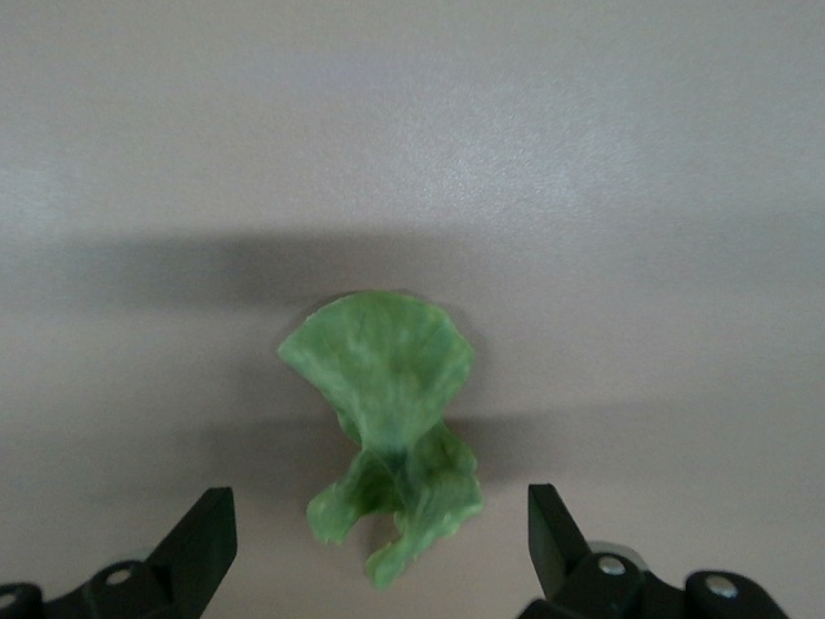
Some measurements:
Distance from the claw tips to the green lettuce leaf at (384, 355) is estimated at 5.6 centimeters.
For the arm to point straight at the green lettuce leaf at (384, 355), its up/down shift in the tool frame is 3.8 centimeters up.
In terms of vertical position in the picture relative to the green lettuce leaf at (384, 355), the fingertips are further down.
